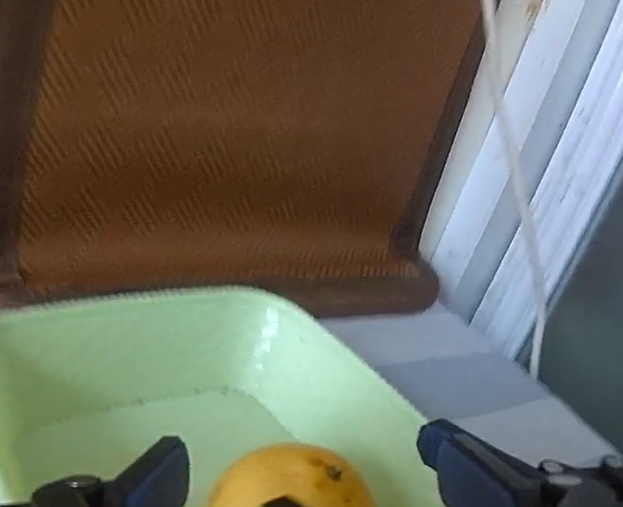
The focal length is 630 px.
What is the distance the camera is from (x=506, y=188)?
0.565m

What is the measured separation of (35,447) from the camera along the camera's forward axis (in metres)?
0.245

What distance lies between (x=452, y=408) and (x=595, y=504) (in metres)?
0.300

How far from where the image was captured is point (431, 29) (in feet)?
1.488

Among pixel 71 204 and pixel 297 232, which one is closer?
pixel 71 204

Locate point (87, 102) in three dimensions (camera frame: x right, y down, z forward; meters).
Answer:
(-0.132, -0.091, 0.347)

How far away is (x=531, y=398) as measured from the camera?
0.413m

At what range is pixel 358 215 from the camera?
1.707 feet

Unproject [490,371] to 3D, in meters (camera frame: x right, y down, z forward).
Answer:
(0.129, 0.084, 0.434)

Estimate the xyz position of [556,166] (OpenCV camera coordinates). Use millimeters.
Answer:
(220, -81, 532)

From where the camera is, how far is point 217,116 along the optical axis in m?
0.398

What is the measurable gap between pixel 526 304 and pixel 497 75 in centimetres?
25.4

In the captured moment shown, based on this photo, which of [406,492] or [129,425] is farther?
[129,425]

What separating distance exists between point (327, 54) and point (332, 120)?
0.054m

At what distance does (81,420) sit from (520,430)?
26.4 centimetres

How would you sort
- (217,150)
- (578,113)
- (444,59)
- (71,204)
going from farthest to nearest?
(578,113) → (444,59) → (217,150) → (71,204)

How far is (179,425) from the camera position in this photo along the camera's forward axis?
0.288m

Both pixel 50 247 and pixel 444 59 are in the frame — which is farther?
pixel 444 59

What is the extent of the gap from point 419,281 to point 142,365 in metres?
0.297

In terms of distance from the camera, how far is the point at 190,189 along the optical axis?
419 mm

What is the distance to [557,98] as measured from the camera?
0.525 meters

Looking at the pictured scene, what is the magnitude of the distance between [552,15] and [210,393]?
44.2 centimetres

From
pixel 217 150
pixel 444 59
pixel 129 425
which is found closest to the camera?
pixel 129 425
